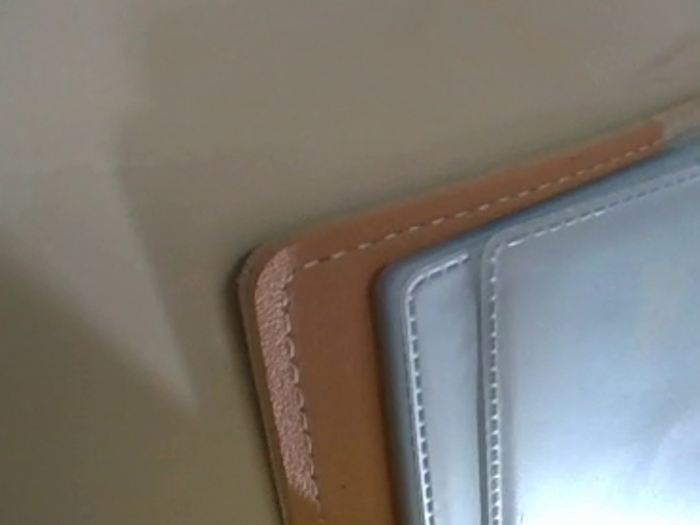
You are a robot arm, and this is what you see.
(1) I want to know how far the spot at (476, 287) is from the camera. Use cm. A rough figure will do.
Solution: Maybe 8 centimeters.
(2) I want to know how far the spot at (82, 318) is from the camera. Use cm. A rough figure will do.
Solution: Maybe 6 centimeters.
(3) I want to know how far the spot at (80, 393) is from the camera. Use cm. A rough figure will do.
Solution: Maybe 6 centimeters.
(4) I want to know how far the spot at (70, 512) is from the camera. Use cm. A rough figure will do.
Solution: Maybe 7 centimeters.
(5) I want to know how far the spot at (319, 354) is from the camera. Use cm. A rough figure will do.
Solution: Maybe 8 centimeters.
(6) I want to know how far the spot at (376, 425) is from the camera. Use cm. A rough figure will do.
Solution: Maybe 8 centimeters.
